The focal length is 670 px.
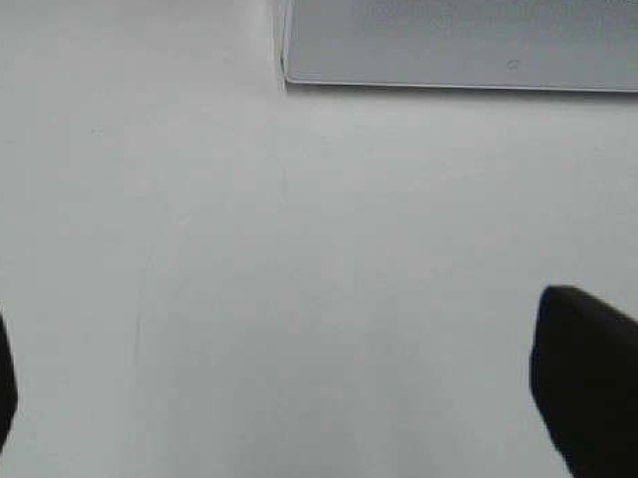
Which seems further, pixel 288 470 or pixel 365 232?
pixel 365 232

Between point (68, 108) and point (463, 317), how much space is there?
1.050 feet

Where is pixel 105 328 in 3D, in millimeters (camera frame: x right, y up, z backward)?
(-124, -52, -390)

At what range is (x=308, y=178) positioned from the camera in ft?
1.57

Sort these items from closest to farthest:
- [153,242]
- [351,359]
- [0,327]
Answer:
[0,327]
[351,359]
[153,242]

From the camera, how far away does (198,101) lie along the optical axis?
0.51m

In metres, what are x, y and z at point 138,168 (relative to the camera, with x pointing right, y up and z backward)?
(-0.127, 0.049, -0.466)

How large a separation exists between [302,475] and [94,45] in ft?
1.25

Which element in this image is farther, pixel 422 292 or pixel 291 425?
pixel 422 292

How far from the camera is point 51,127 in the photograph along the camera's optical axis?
0.48m

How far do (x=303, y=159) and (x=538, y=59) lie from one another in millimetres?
197

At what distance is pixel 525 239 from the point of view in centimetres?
46.7

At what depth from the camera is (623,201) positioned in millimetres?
498

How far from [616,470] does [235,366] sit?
0.30 metres

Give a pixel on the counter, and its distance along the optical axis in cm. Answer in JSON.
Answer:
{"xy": [252, 221], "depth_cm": 45.0}

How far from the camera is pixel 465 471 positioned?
1.209 feet

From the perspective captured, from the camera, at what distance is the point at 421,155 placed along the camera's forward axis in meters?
0.51

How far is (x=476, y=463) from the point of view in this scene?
0.37 metres
